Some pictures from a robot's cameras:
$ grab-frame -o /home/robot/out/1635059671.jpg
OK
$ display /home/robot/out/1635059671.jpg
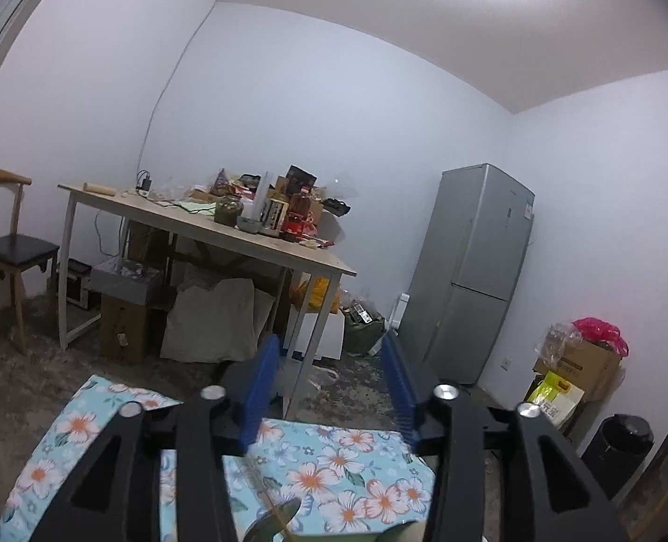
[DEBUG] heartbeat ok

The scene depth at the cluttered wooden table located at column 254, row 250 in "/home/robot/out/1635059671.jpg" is 3 feet.
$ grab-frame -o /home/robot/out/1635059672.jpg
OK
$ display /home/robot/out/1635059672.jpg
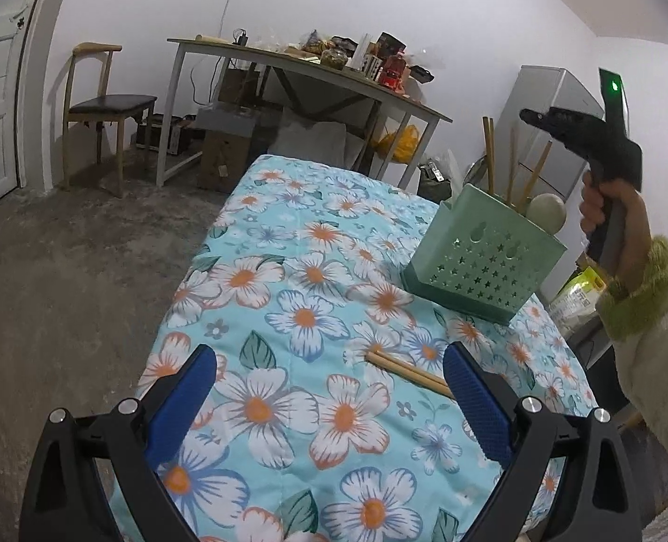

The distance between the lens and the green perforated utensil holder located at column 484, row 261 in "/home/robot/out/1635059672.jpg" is 1 foot.
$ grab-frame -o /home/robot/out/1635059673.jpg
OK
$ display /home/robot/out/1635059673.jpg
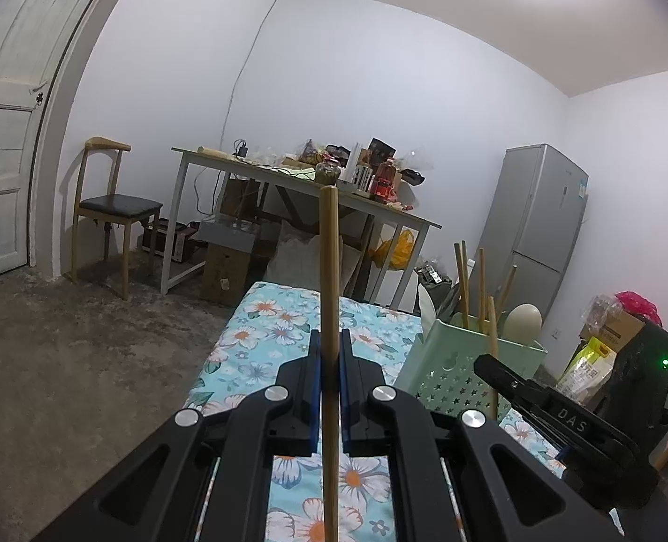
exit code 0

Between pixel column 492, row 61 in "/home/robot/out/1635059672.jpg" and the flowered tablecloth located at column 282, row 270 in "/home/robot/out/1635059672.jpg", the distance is 9 feet.
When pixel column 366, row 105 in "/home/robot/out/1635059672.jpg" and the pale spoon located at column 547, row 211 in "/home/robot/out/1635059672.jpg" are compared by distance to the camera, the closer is the pale spoon located at column 547, row 211 in "/home/robot/out/1635059672.jpg".
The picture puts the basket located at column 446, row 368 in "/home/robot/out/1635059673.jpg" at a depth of 1 foot.
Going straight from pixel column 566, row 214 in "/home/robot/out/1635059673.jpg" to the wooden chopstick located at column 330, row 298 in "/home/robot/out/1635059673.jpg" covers 8 feet.
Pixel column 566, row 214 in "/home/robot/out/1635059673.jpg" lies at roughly 6 feet from the camera.
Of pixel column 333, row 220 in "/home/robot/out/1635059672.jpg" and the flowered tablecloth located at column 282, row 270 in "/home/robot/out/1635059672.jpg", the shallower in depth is the flowered tablecloth located at column 282, row 270 in "/home/robot/out/1635059672.jpg".
